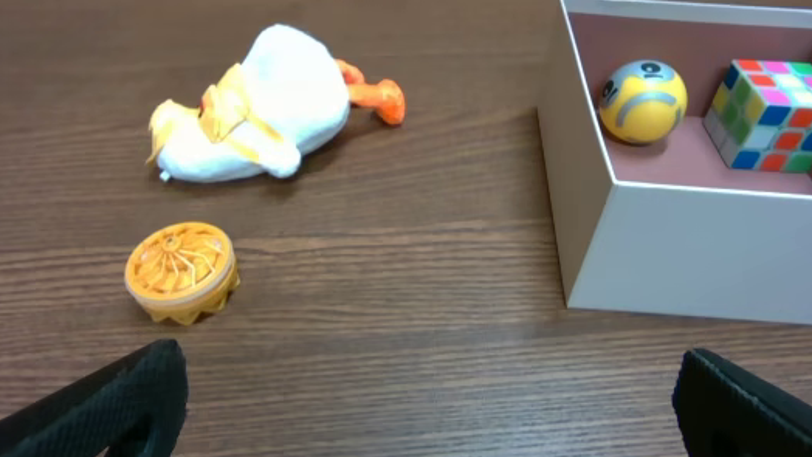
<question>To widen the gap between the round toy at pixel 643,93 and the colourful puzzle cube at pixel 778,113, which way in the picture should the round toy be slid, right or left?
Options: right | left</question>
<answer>left</answer>
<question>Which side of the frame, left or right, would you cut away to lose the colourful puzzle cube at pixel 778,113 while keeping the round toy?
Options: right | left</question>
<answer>right</answer>
